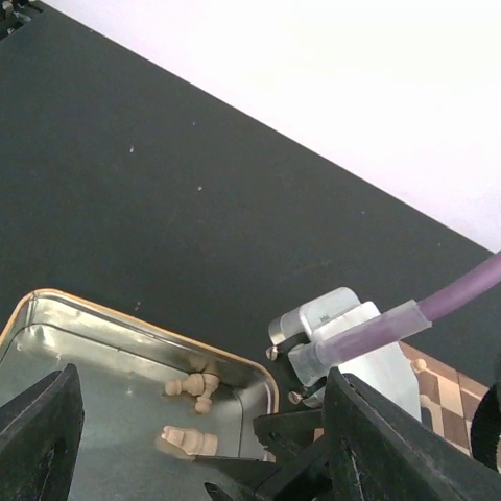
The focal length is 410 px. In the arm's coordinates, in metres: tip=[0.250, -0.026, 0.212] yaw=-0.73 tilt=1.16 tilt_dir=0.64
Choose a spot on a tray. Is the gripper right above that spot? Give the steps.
Tray: at (124, 357)
Spot straight below the gripper: (62, 499)
Error right in the picture ≈ 0.026 m
Error up in the picture ≈ 0.096 m
Picture right, in the arm's axes = (cos(yaw), sin(yaw)) = (cos(-0.73), sin(-0.73)) = (0.745, -0.667)
Picture up, in the arm's axes = (-sin(yaw), cos(yaw)) = (0.667, 0.745)
Move = error right * picture right + error up * picture up = 0.026 * (0.745, -0.667) + 0.096 * (0.667, 0.745) = (0.083, 0.054) m
New position = tip + move = (0.250, -0.026) + (0.083, 0.054) = (0.333, 0.028) m
Distance to move = sqrt(0.083^2 + 0.054^2) = 0.099 m
Lined up (within 0.02 m)? 0.099 >= 0.02, so no
